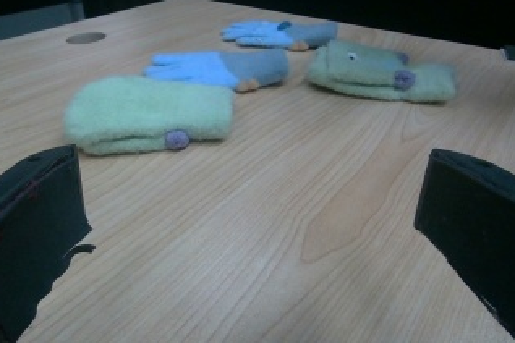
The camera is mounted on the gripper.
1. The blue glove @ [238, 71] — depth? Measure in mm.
308 millimeters.
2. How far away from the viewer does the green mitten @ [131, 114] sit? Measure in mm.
231 millimeters.
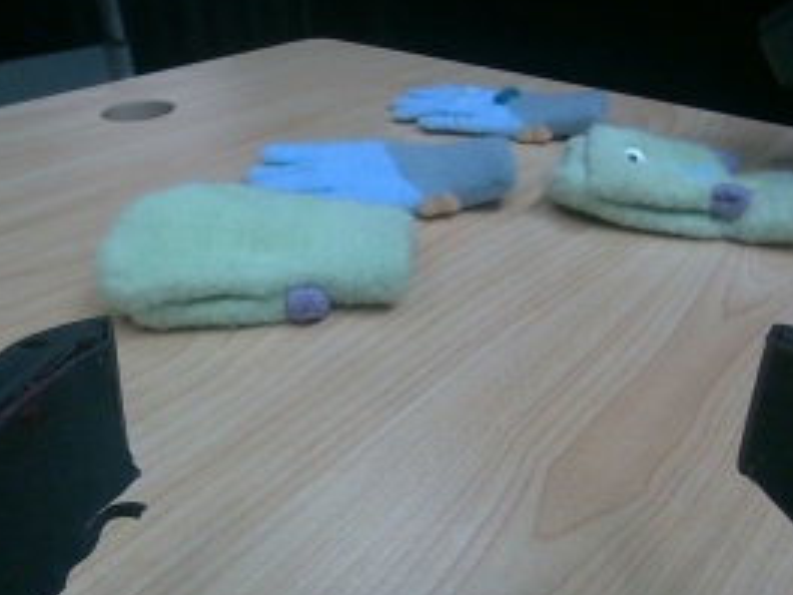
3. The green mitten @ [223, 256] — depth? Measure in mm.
229 millimeters.
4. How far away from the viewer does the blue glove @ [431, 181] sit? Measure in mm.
305 millimeters.
